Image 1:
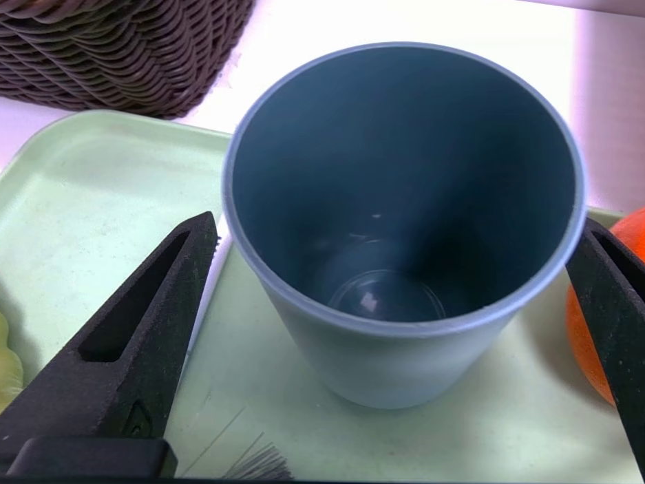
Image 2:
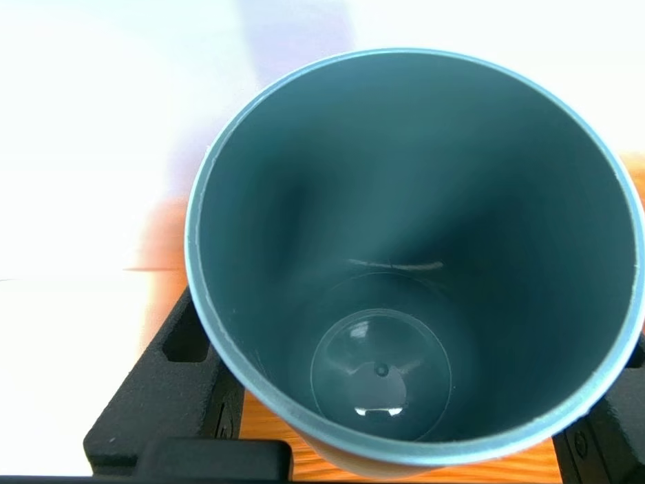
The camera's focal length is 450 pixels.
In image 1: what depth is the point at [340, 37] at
Approx. 27.6cm.
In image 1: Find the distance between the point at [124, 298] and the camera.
Approx. 8.7cm.
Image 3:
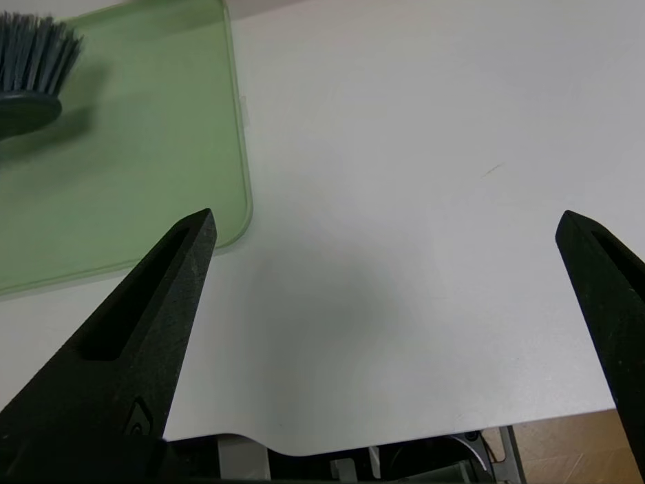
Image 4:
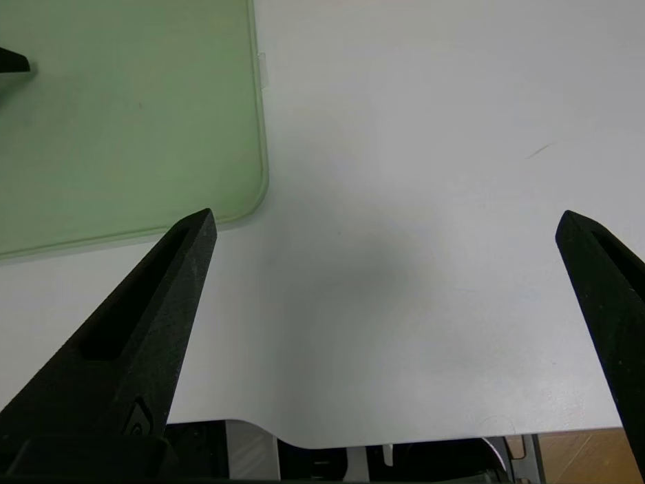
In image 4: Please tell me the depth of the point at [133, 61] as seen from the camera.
Approx. 38.9cm.
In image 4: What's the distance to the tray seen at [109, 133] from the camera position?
Approx. 38.5cm.
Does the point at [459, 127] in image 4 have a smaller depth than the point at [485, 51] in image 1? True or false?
False.
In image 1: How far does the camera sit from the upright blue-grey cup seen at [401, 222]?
Approx. 14.3cm.
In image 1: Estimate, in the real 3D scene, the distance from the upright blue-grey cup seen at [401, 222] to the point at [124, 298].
Approx. 8.6cm.
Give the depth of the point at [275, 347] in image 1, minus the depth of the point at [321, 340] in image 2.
2.6cm.
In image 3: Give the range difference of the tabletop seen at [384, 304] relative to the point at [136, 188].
Approx. -6.6cm.
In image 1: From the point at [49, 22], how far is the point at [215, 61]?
Approx. 10.6cm.
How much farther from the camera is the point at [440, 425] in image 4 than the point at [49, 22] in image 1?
14.1cm.
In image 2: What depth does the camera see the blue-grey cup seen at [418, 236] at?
Approx. 14.1cm.
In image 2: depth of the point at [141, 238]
Approx. 33.0cm.
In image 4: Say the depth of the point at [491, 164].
Approx. 31.2cm.
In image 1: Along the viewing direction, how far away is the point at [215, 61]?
Approx. 25.4cm.
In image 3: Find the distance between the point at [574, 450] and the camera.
Approx. 92.9cm.
